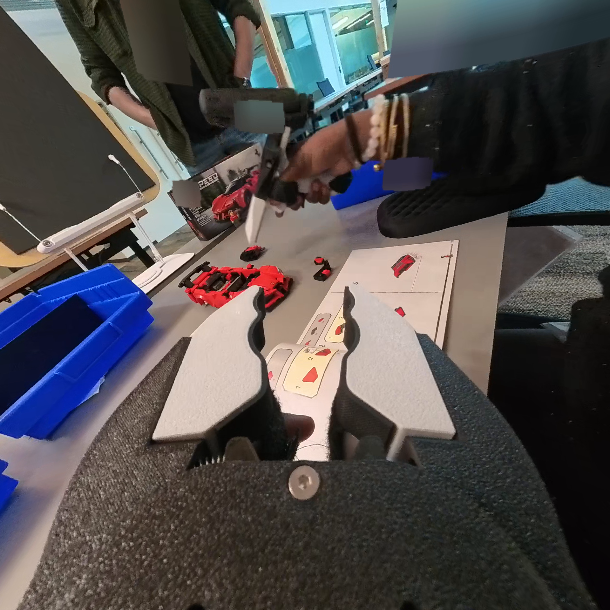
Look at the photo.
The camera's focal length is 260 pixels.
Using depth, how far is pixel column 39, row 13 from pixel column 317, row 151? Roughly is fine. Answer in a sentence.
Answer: It's about 213 in.
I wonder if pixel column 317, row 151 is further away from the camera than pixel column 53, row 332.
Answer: No.
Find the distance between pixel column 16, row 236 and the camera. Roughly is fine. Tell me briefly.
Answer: Close to 17 in.
